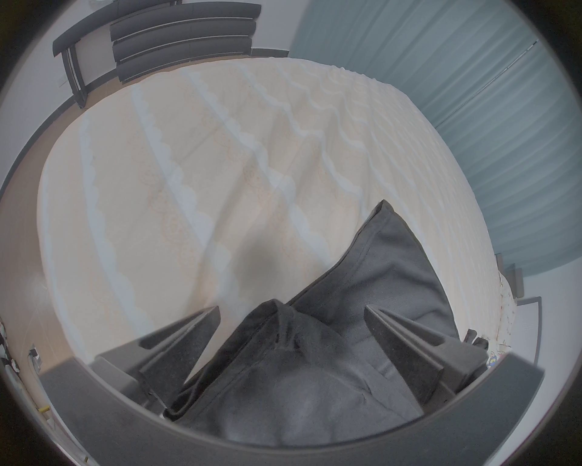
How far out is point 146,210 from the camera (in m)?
0.093

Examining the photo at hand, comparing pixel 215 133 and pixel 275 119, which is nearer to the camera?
pixel 215 133

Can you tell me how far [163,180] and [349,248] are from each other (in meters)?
0.169

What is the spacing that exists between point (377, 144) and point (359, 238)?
0.190 m

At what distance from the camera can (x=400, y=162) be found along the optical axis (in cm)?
23.1

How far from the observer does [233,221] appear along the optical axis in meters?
0.114

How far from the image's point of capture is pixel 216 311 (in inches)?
3.33

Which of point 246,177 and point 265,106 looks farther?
point 265,106

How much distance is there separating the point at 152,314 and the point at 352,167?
0.775 feet

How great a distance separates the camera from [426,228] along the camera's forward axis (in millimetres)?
200

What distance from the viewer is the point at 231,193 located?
4.69 inches

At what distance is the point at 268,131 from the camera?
150 millimetres

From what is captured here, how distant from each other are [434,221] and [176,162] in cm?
37.3

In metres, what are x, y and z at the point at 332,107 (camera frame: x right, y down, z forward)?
(0.068, -0.204, 0.209)

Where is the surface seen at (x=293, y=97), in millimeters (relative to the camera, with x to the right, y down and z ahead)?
(5, -198, 186)

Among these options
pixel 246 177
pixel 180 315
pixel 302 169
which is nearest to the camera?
pixel 180 315

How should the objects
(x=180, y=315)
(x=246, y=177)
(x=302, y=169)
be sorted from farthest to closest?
(x=302, y=169)
(x=246, y=177)
(x=180, y=315)

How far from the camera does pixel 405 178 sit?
0.218 m

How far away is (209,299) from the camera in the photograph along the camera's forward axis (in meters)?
0.095

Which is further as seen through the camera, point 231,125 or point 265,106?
point 265,106

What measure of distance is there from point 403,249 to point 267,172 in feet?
0.544

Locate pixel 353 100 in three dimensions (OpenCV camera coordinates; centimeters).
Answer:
(13.2, -27.6, 25.3)

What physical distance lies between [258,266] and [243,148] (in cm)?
10.9
